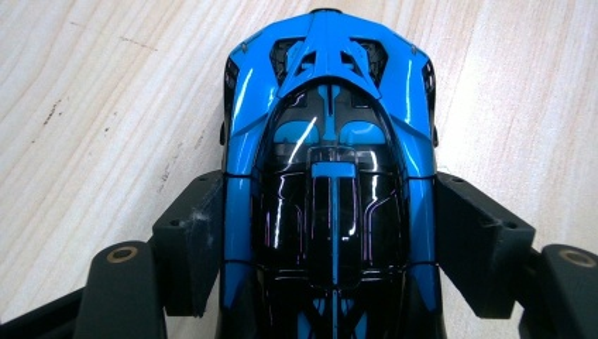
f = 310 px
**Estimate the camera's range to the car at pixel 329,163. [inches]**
3.0

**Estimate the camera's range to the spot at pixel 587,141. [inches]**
4.8

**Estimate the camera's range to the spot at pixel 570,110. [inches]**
5.0

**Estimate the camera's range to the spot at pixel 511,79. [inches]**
5.2

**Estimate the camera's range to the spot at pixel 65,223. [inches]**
4.7

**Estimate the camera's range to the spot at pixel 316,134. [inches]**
3.3

